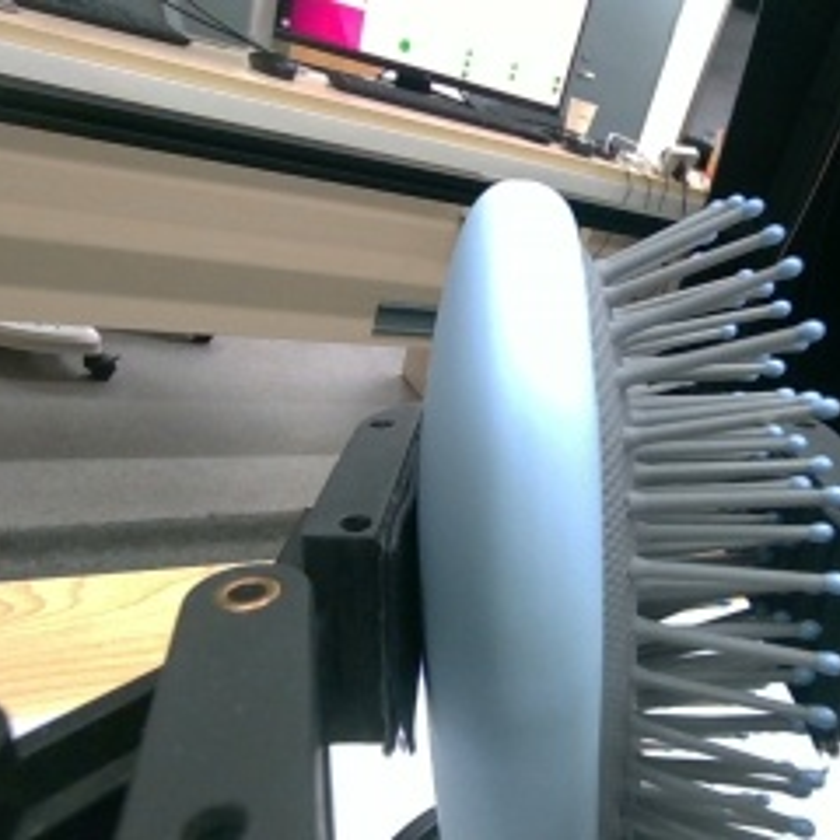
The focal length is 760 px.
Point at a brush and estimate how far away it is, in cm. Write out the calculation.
Pixel: (673, 638)
Edges: (421, 511), (820, 511)
Size in pixels = 820 - 421 = 399 px
True size ≈ 4.6 cm
Distance from the camera = focal length · true size / size in pixels = 760 · 4.6 / 399 = 8.8 cm
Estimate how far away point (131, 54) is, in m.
1.05
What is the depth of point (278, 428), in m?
1.68
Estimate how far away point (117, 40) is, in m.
1.12
